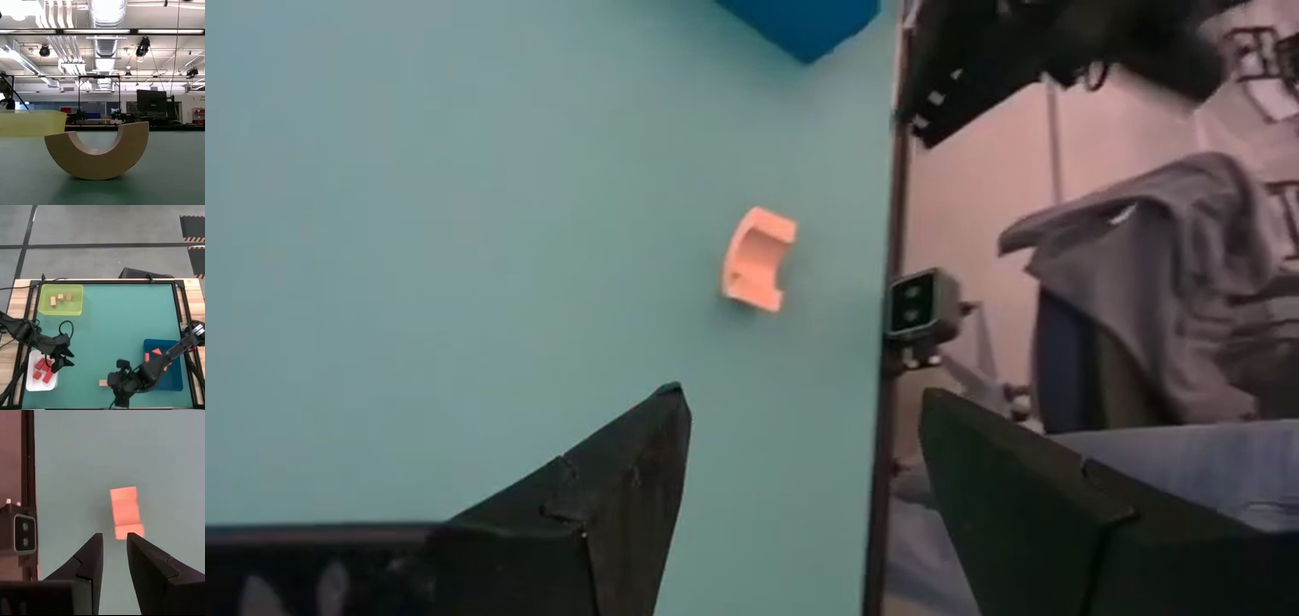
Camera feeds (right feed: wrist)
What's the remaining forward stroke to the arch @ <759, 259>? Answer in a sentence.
For the fingertips to be even with the arch @ <759, 259>, the arm must advance 0.232 m.
